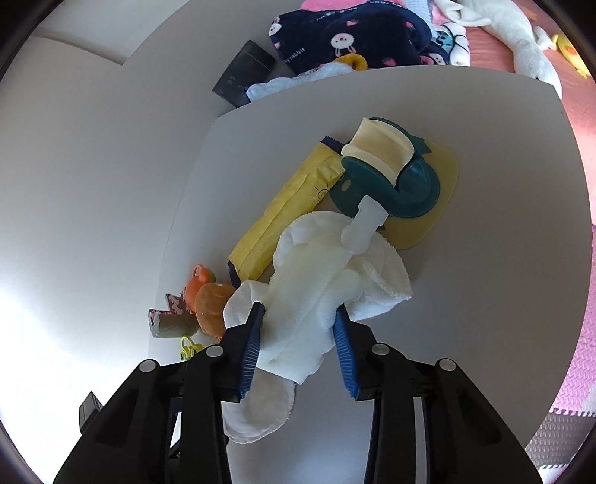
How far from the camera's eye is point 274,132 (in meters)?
0.232

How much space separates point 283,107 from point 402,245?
215 millimetres

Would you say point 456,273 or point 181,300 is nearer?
point 456,273

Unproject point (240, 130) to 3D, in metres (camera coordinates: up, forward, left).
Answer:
(0.168, 0.281, 0.080)

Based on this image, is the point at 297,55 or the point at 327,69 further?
the point at 297,55

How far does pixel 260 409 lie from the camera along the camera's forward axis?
5.45 inches

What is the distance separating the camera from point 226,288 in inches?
6.95

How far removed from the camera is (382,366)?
0.068 m

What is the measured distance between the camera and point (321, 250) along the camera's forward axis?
0.115 metres

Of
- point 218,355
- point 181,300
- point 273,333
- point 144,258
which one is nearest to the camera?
point 218,355

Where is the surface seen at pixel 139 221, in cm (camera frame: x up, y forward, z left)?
(4.6, 30.0, 25.2)

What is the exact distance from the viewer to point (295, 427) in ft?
0.467

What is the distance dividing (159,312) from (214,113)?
352mm

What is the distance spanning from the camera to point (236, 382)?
65 millimetres

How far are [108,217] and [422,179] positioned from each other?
389 millimetres

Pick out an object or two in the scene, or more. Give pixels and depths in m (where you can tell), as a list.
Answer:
- white cloth (317,298): 0.108 m
- yellow wrapper (291,209): 0.169 m
- yellow mat (440,201): 0.121 m
- dark rabbit blanket (346,37)

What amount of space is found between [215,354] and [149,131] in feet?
1.197

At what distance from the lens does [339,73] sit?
236mm
